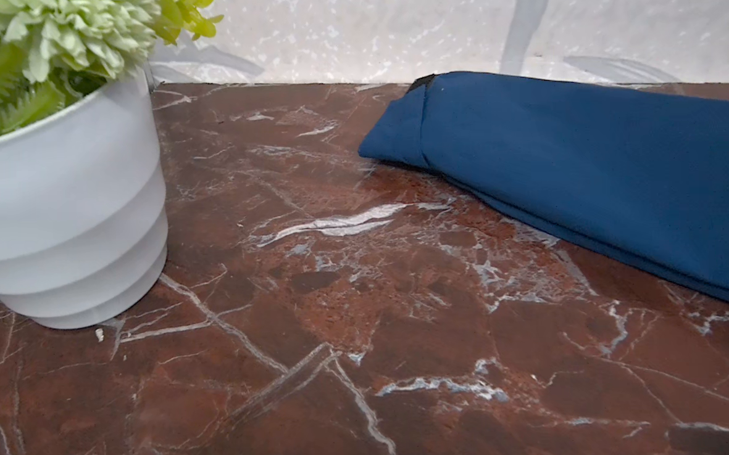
Query: Where in the image do you see a white flower pot, and how far from the camera (in cm)? It may not be in the frame, in which case answer 'n/a'.
Result: [15, 206], 13.1 cm
